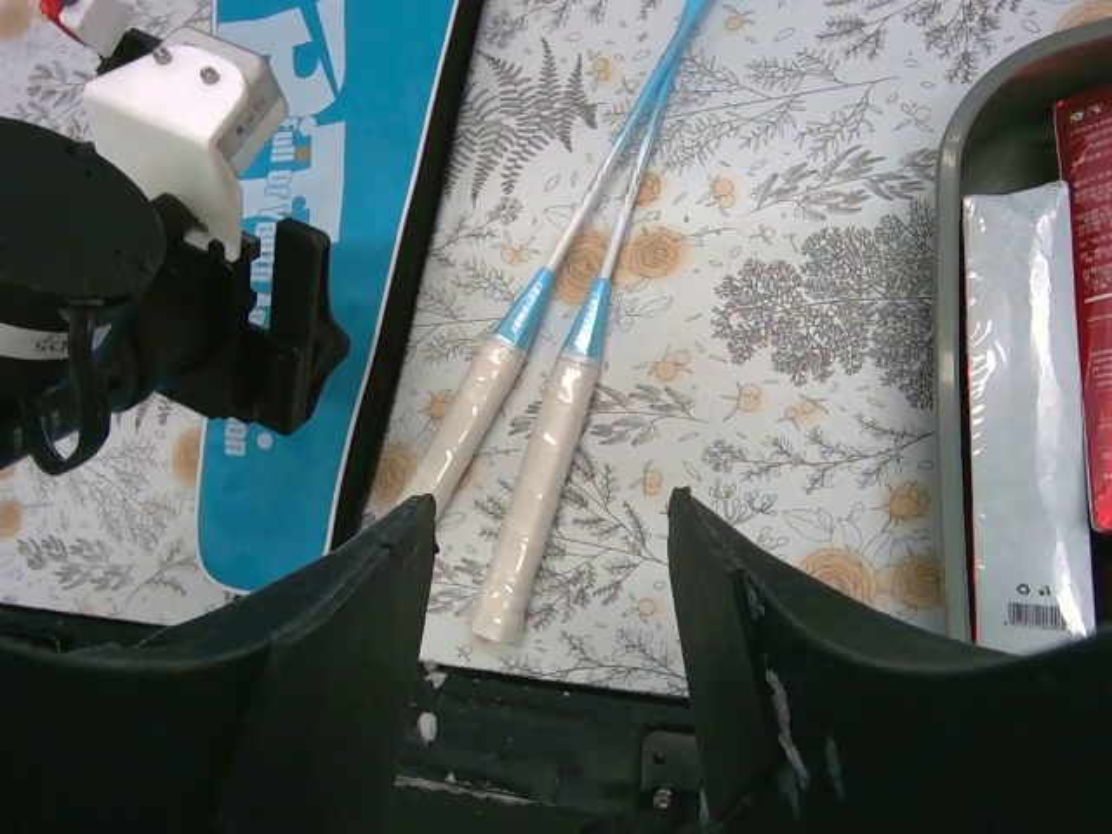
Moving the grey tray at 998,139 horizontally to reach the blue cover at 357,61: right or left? left
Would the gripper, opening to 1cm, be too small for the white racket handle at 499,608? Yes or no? yes
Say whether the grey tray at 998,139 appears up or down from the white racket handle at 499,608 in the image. up
